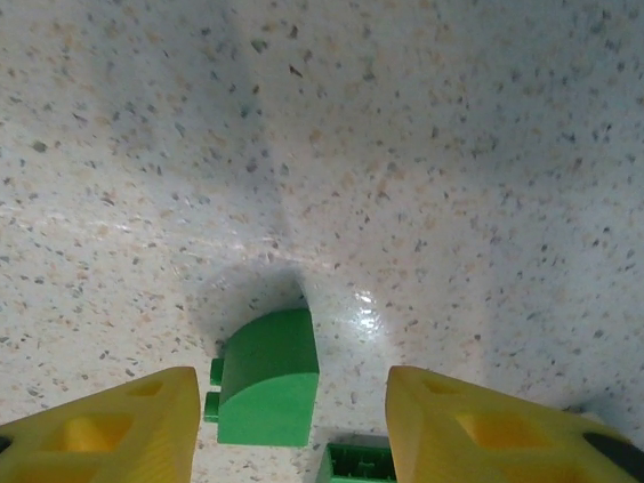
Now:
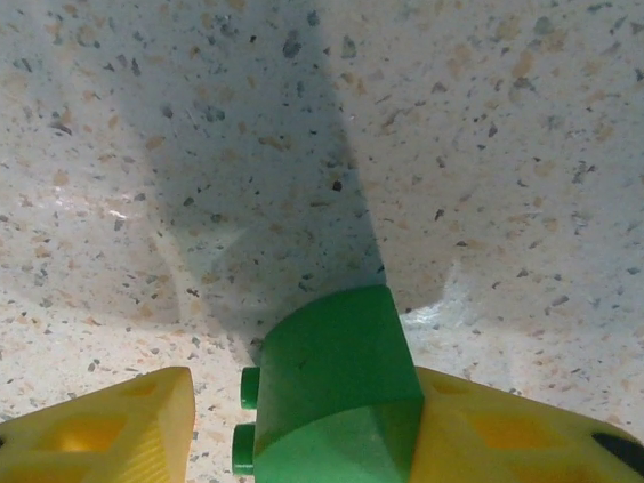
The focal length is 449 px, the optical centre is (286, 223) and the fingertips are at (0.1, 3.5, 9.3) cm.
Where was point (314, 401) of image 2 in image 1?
[257, 377]
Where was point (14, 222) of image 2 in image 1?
[66, 255]
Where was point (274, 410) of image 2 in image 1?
[232, 384]
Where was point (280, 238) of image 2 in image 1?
[238, 274]
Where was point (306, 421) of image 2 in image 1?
[252, 384]
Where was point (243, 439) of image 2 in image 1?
[212, 401]
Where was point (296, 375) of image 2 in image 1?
[246, 364]
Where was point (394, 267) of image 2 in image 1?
[310, 296]
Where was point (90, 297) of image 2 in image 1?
[109, 307]
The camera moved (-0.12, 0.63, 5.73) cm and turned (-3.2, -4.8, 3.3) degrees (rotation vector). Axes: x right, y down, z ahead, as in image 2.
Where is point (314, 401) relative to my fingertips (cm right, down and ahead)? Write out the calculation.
Same point in image 1: (257, 377)
Lens distortion: small
Without the rotation = (257, 377) rotated by (3.2, 4.8, -3.3) degrees = (303, 350)
Disparity in y = 350 - 401 = -51 px
Pixels from centre = 350 - 223 = 127 px
Depth = (focal length × move down - pixels from centre × move ahead) / disparity = (449 × 0.63 - 127 × 5.73) / (-51) = (282.87 - 727.71) / (-51) = -444.84 / (-51) = 8.7 cm
Right of the camera = (x - centre x) × depth / focal length = (314 - 286) × 8.7 / 449 = 0.5 cm
Down from the camera = (y - centre y) × depth / focal length = (401 - 223) × 8.7 / 449 = 3.4 cm
From the fingertips = (right, down, depth) - fingertips = (0.5, 3.4, 8.7) - (0.1, 3.5, 9.3) = (0.4, -0.1, -0.6) cm
Between the fingers? yes
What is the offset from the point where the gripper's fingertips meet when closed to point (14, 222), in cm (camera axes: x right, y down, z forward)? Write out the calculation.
Same point in image 1: (66, 255)
Lens distortion: small
Without the rotation = (66, 255) rotated by (3.2, 4.8, -3.3) degrees = (113, 240)
Disparity in x = 113 - 14 = 99 px
Pixels from centre = 113 - 286 = -173 px
Depth = (focal length × move right - pixels from centre × move ahead) / disparity = (449 × (-0.12) - (-173) × 5.73) / 99 = (-53.88 - (-991.29)) / 99 = 937.41 / 99 = 9.5 cm
Right of the camera = (x - centre x) × depth / focal length = (14 - 286) × 9.5 / 449 = -5.8 cm
Down from the camera = (y - centre y) × depth / focal length = (222 - 223) × 9.5 / 449 = 0.0 cm
From the fingertips = (right, down, depth) - fingertips = (-5.8, 0.0, 9.5) - (0.1, 3.5, 9.3) = (-5.9, -3.5, 0.2) cm
Between the fingers? no
